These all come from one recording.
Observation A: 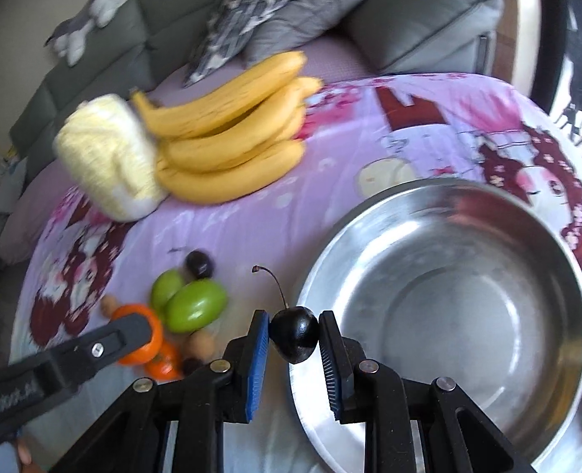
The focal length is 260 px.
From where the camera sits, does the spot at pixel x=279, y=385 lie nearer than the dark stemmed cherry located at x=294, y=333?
No.
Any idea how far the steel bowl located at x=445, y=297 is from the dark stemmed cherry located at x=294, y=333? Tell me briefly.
roughly 12.4 cm
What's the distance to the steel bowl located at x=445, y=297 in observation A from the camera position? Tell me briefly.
Looks like 16.2 cm.
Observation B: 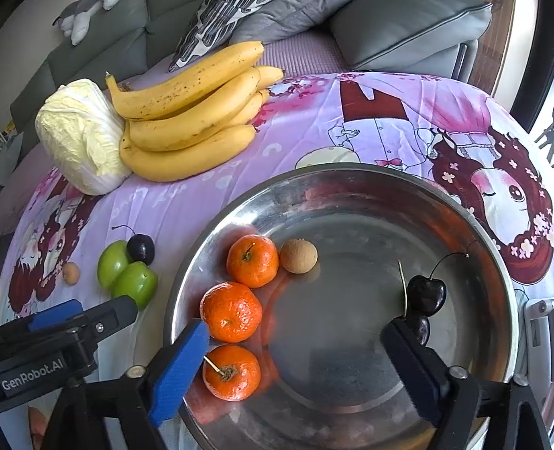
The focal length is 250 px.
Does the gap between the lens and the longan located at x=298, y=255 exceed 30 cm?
No.
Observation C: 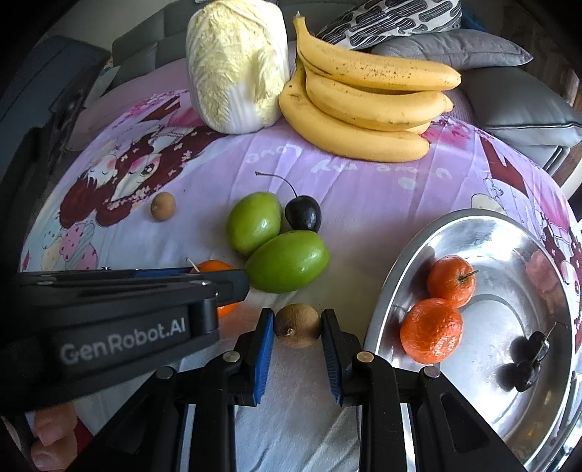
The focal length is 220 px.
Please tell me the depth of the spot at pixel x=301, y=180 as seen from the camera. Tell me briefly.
Approximately 19.2 cm.
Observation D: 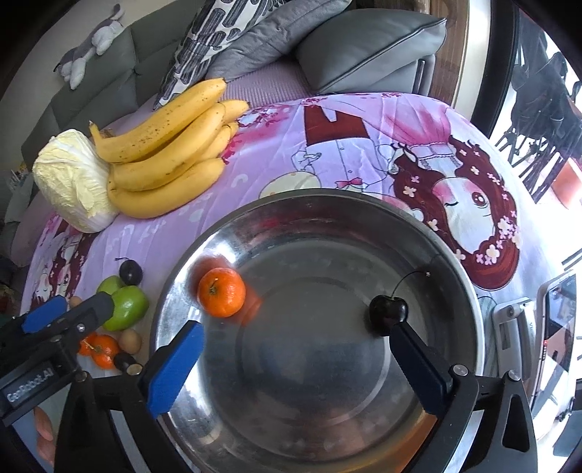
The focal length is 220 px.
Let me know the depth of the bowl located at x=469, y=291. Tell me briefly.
The depth is 11.3 cm.
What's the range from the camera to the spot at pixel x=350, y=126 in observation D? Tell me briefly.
I'd say 25.1 cm.
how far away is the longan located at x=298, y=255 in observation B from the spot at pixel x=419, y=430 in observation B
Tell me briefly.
Straight line: 14.9 cm.
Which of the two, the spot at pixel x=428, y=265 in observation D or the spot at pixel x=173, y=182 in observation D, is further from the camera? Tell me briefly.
The spot at pixel x=173, y=182 in observation D is farther.
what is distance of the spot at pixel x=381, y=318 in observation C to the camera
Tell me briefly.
It's 10.8 cm away.
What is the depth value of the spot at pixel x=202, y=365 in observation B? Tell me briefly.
Looks like 13.7 cm.
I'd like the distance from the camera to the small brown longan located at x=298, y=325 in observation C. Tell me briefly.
10.9 cm.
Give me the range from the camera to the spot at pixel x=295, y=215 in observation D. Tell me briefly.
17.7 cm or so.
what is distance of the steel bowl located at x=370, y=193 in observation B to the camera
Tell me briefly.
Approximately 18.0 cm.
